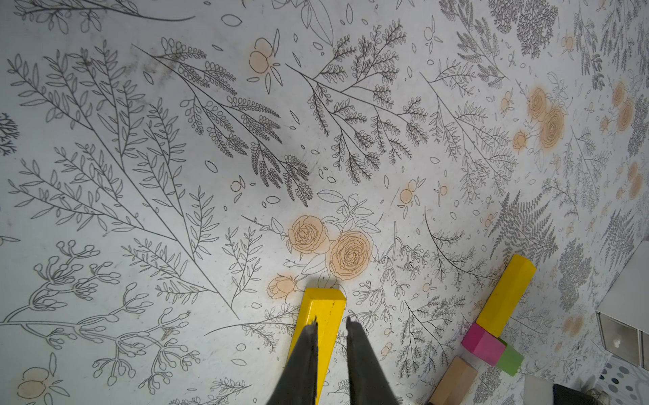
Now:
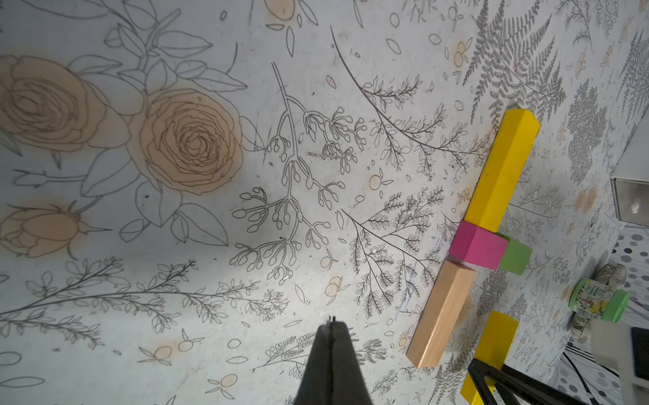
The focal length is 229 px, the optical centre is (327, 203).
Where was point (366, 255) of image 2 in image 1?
[410, 332]
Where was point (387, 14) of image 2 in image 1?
[453, 200]
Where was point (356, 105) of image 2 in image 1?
[427, 243]
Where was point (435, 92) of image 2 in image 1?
[471, 240]
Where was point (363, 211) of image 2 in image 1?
[415, 303]
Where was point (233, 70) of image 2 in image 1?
[378, 224]
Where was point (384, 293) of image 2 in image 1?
[414, 362]
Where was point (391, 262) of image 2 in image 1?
[423, 341]
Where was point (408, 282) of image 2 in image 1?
[430, 359]
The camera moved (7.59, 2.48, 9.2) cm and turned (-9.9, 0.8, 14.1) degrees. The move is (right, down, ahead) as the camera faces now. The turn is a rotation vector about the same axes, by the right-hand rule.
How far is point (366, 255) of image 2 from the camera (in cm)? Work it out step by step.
In image 1: (410, 332)
Lens distortion: small, but non-square pixels can throw off triangulation
Depth by eye ≈ 15.8 cm
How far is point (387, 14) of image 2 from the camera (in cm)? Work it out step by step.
In image 1: (453, 200)
Lens distortion: small, but non-square pixels can throw off triangulation
Depth by eye ≈ 11.8 cm
